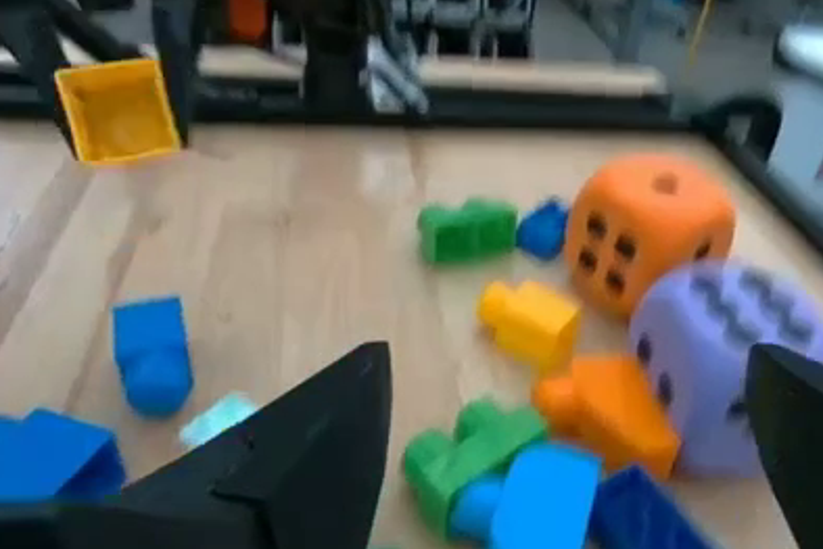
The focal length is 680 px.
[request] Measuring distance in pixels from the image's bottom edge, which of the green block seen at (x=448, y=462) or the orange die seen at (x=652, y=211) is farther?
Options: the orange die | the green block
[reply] the orange die
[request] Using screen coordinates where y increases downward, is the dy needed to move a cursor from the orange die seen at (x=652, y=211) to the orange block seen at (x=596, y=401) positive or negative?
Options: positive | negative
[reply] positive
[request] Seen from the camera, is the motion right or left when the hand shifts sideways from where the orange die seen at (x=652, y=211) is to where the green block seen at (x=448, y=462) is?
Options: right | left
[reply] left
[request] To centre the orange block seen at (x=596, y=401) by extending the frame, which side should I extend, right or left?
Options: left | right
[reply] right
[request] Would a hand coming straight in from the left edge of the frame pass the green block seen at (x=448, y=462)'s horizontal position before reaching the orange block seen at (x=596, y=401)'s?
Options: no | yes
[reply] yes
